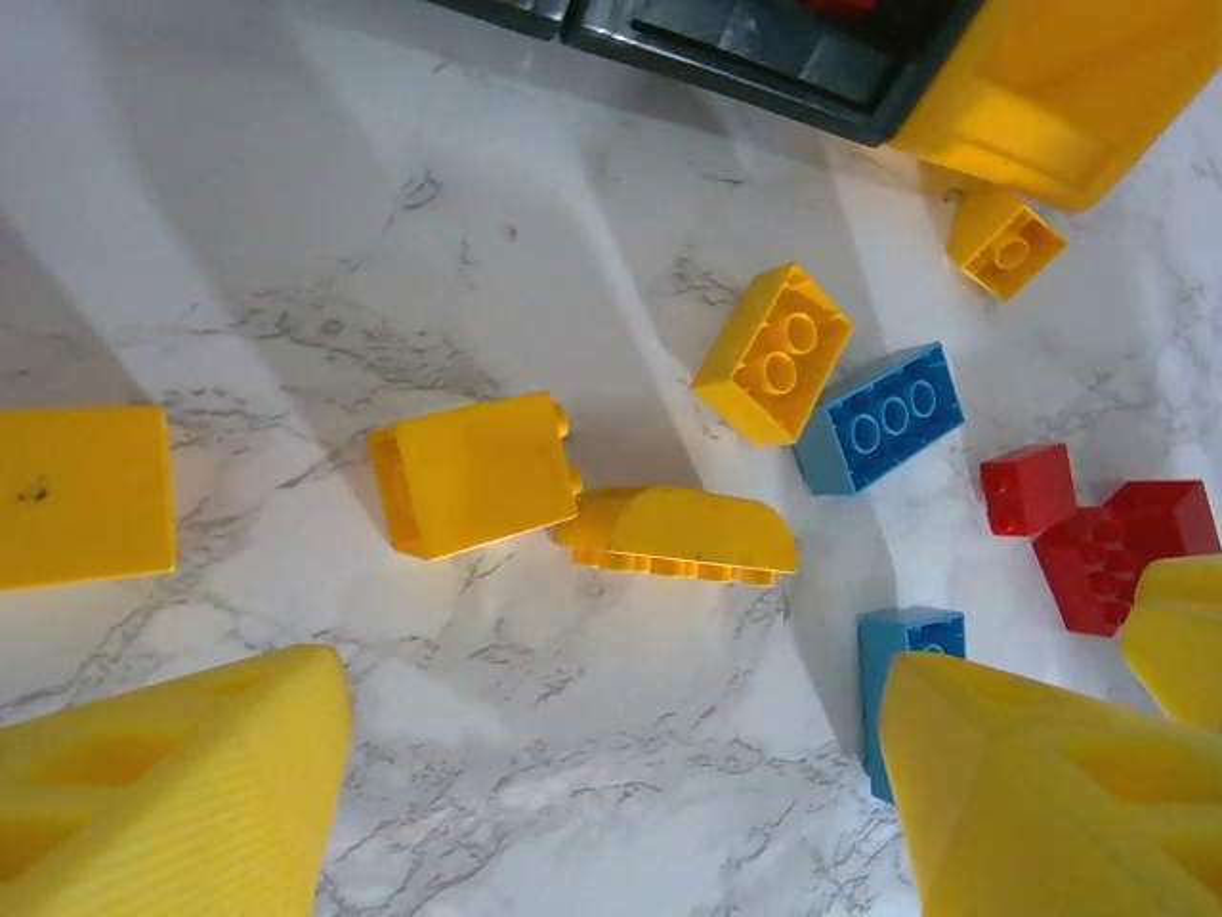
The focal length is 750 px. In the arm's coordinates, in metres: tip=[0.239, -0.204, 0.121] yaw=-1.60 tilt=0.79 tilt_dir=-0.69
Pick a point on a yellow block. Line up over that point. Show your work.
Yellow block: pixel (474, 472)
Spot straight below the gripper: (391, 598)
Offset right in the image ≈ 0.009 m
Offset up in the image ≈ 0.031 m
Image right, in the arm's axes = (cos(yaw), sin(yaw)) = (cos(-1.60), sin(-1.60)) = (-0.029, -1.000)
Image up, in the arm's axes = (-sin(yaw), cos(yaw)) = (1.000, -0.029)
Move = offset right × image right + offset up × image up = 0.009 × (-0.029, -1.000) + 0.031 × (1.000, -0.029) = (0.031, -0.010) m
Goal = tip + move = (0.239, -0.204) + (0.031, -0.010) = (0.270, -0.214) m
Length of the move = √(0.031² + (-0.010)²) = 0.033 m
Lined up before moving (within 0.02 m)? 0.033 ≥ 0.02, so no
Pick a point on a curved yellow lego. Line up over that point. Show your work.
Curved yellow lego: pixel (678, 533)
Spot straight below the gripper: (391, 598)
Offset right in the image ≈ 0.066 m
Offset up in the image ≈ 0.017 m
Image right, in the arm's axes = (cos(yaw), sin(yaw)) = (cos(-1.60), sin(-1.60)) = (-0.029, -1.000)
Image up, in the arm's axes = (-sin(yaw), cos(yaw)) = (1.000, -0.029)
Move = offset right × image right + offset up × image up = 0.066 × (-0.029, -1.000) + 0.017 × (1.000, -0.029) = (0.015, -0.066) m
Goal = tip + move = (0.239, -0.204) + (0.015, -0.066) = (0.254, -0.270) m
Length of the move = √(0.015² + (-0.066)²) = 0.068 m
Lined up before moving (within 0.02 m)? 0.068 ≥ 0.02, so no
